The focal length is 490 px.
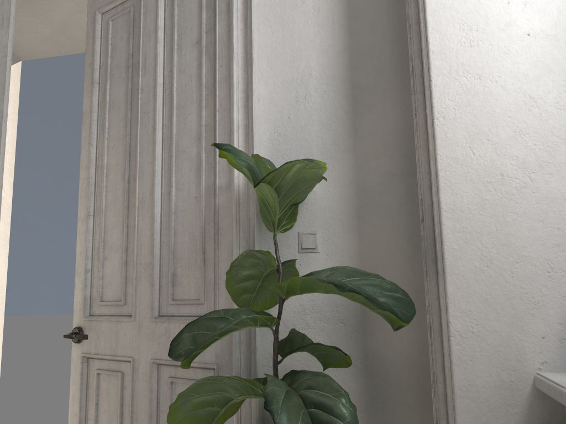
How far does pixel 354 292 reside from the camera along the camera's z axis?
1.19 metres

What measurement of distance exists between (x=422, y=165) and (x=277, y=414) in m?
0.84

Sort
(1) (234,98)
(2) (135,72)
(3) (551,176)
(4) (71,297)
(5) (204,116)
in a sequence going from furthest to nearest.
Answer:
(4) (71,297) → (2) (135,72) → (5) (204,116) → (1) (234,98) → (3) (551,176)

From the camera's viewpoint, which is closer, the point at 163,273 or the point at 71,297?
the point at 163,273

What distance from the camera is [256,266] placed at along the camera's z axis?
1599 millimetres

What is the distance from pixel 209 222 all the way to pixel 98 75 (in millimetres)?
1163

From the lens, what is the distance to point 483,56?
4.64ft

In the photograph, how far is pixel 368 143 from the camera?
1.82 metres

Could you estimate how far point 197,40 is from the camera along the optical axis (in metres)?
2.16

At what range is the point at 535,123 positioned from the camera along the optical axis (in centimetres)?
136

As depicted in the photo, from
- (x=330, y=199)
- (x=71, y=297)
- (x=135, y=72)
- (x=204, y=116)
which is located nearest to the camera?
(x=330, y=199)

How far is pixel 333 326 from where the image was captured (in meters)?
1.74

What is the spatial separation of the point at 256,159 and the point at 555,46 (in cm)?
97

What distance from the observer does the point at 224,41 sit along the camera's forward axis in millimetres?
2034

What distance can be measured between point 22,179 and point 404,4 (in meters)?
43.7

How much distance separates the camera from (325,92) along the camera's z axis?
188 cm

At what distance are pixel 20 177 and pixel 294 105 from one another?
4346 centimetres

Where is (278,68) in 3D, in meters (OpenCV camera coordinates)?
(-0.02, -0.59, 1.94)

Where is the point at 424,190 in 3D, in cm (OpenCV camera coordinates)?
(43, -8, 148)

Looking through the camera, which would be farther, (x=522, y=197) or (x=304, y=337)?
(x=304, y=337)

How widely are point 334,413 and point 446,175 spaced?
71 cm

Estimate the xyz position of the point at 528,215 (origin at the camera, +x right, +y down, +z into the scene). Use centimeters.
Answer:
(66, 0, 132)
